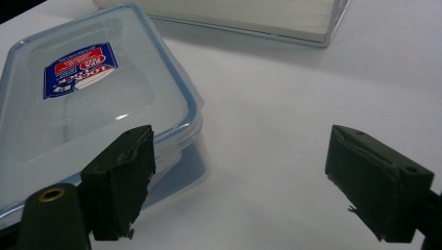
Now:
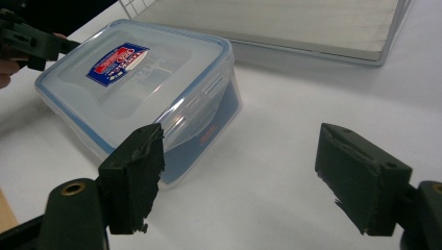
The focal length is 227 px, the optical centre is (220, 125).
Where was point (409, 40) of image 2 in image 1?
[346, 28]
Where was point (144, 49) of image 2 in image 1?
moved
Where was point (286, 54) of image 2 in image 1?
[246, 36]
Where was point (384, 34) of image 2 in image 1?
[327, 21]
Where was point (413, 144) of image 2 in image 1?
[349, 105]
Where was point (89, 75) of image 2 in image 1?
moved
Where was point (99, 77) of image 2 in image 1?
moved
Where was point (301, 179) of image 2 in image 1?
[260, 137]
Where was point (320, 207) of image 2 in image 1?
[276, 158]
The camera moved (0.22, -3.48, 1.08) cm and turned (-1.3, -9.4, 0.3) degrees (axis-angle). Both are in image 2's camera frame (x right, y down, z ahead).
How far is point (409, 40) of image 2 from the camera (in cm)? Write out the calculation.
In image 1: (346, 28)
Lens distortion: small
Without the rotation = (346, 28) rotated by (1.3, 9.4, -0.3) degrees = (401, 9)
Disparity in y = 9 - 40 = -31 px
Pixels from centre = 9 - 125 = -116 px
Depth = (focal length * move down - pixels from centre * move ahead) / disparity = (227 * (-3.48) - (-116) * 1.08) / (-31) = (-789.96 - (-125.28)) / (-31) = -664.68 / (-31) = 21.4 cm
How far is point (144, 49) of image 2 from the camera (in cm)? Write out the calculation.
In image 1: it moved, so can't triangulate
Depth ~ 21.2 cm
